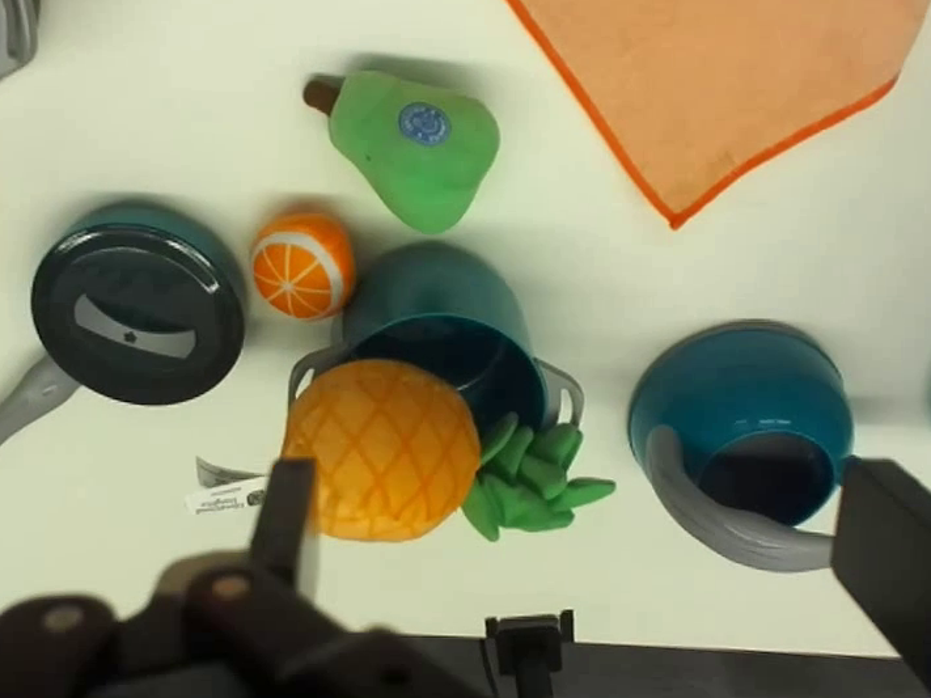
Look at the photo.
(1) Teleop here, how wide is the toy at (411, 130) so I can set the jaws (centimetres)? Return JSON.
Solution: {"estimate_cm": 5.4}
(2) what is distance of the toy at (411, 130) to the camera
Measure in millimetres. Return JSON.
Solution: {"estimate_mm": 430}
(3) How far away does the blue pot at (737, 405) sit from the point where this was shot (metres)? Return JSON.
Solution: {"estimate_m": 0.517}
